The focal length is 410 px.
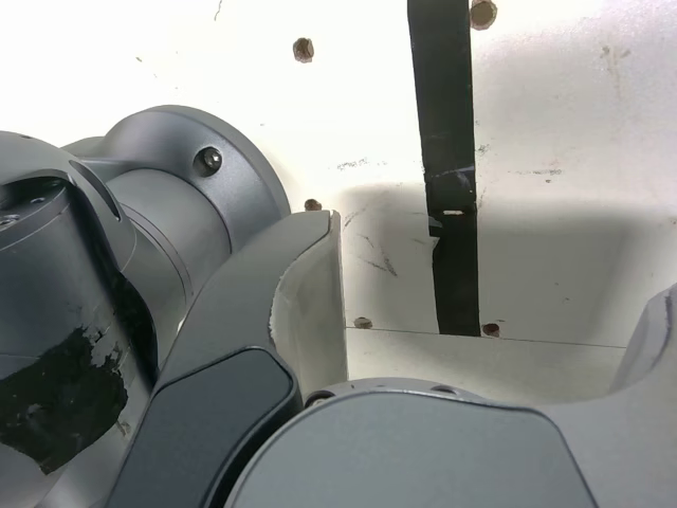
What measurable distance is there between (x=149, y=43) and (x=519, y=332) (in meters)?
0.213

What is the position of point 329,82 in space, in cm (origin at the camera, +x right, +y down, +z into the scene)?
(-0.2, -6.8, 16.2)

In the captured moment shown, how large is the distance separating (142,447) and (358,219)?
143mm

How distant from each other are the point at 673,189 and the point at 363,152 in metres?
0.114

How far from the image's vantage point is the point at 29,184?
10.7 cm

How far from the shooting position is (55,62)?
19.5 cm

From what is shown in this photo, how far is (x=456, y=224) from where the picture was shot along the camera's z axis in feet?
0.583

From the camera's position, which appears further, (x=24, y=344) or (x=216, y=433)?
(x=24, y=344)

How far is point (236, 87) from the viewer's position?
0.573 feet

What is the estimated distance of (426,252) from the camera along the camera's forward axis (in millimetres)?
190

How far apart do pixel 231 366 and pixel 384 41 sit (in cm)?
12.8

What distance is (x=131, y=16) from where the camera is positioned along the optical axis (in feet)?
0.564

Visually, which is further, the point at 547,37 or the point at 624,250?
the point at 624,250

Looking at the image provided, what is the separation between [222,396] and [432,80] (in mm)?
132

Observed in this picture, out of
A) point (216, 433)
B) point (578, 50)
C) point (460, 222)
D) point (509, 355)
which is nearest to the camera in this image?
point (216, 433)

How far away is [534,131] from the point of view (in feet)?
0.490

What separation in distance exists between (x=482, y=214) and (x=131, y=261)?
0.136 meters

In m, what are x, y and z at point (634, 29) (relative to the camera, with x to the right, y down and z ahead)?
(0.092, -0.069, 0.126)

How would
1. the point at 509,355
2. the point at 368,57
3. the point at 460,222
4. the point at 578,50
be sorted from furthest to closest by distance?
the point at 509,355 → the point at 460,222 → the point at 368,57 → the point at 578,50

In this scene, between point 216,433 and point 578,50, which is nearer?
point 216,433

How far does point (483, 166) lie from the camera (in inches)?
6.36

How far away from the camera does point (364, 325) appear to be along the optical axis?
22.6 centimetres

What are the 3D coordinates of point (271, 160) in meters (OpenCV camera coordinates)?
(-0.029, -0.043, 0.188)
